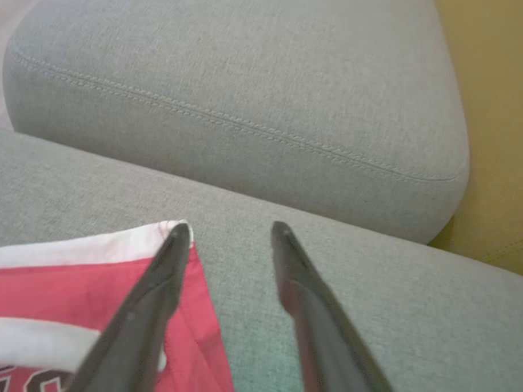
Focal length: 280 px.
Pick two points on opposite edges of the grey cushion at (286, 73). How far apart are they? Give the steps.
Actual span ≈ 50.7 cm
Edge pixels: (38, 5), (464, 123)
Span in pixels = sqrt((464 - 38)^2 + (123 - 5)^2) = 442 px
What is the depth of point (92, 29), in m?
0.301
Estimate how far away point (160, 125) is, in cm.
28.9
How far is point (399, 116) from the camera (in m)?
0.287
